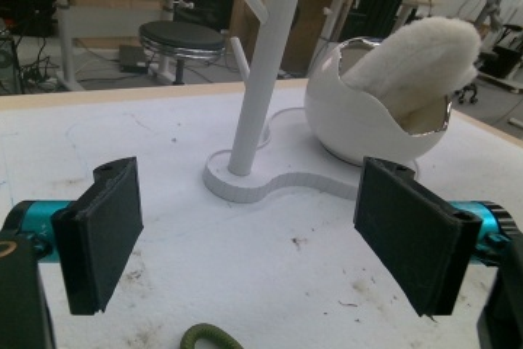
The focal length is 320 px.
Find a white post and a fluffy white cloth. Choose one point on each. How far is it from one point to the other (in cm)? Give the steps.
White post: pixel (273, 35), depth ≈ 20.2 cm
Fluffy white cloth: pixel (419, 67), depth ≈ 24.6 cm
Gap across the image ≈ 12.3 cm
Depth gap = 24.6 − 20.2 = 4.4 cm
Total distance = √(gap across the image² + depth gap²) = √(12.3² + 4.4²) = 13.1 cm
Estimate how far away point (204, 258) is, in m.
0.20
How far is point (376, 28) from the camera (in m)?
1.33
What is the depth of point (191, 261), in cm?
20.1
